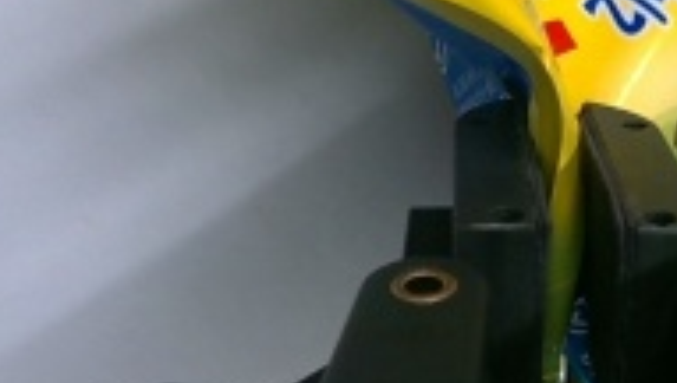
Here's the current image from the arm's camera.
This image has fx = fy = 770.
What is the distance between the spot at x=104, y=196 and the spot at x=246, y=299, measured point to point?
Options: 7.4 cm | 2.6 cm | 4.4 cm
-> 2.6 cm
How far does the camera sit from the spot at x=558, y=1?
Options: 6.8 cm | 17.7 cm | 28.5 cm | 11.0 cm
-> 11.0 cm
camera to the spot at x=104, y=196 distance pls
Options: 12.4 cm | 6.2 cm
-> 12.4 cm
